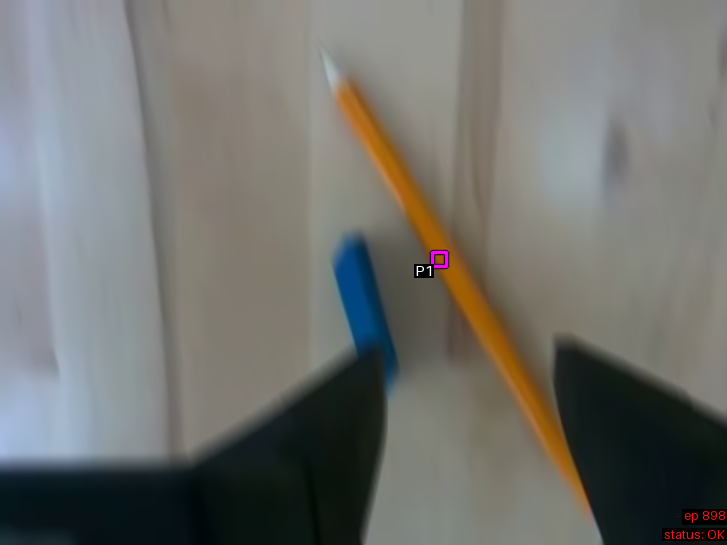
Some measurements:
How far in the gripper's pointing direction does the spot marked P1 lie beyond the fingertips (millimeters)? 46
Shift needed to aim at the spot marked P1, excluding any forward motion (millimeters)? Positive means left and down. +6, -9
